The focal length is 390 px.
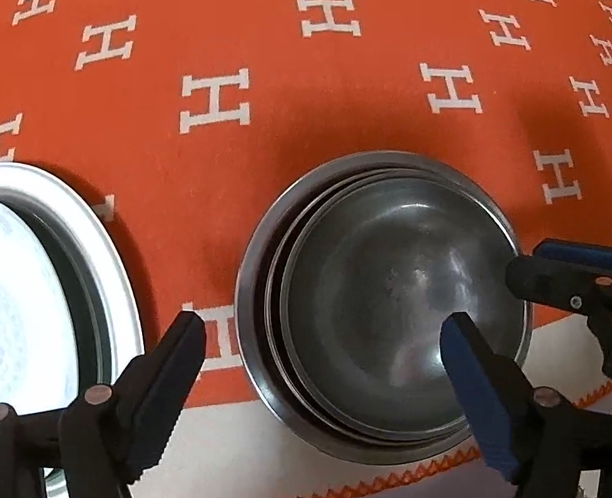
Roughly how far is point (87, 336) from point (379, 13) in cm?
30.4

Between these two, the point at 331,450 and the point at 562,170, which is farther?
the point at 562,170

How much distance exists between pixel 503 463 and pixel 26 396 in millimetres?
232

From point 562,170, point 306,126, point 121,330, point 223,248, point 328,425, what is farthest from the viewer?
point 562,170

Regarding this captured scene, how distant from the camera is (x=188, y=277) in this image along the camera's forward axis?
210 millimetres

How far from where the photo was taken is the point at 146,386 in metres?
0.080

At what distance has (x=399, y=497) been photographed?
0.199 metres

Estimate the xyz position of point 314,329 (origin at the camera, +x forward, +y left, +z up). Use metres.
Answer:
(0.154, -0.003, -0.033)

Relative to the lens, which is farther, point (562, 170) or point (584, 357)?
point (562, 170)

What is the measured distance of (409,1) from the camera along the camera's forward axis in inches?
10.68

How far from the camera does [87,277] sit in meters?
0.183

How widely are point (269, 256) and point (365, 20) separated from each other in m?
0.215

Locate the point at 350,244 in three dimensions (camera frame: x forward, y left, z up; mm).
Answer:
(160, -18, 2)

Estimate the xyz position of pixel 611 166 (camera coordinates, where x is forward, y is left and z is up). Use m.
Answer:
(0.268, -0.283, 0.071)

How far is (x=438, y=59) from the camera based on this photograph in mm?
262

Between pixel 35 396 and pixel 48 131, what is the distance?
0.172 meters

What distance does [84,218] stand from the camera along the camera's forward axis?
189 mm

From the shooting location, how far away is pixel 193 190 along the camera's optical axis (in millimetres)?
219

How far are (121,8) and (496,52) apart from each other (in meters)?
0.319

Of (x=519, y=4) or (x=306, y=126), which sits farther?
(x=519, y=4)

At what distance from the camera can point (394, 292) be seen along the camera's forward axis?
0.543 feet

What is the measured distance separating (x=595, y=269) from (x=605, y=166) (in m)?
0.241

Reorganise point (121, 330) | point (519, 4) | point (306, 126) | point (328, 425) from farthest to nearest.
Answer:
1. point (519, 4)
2. point (306, 126)
3. point (121, 330)
4. point (328, 425)
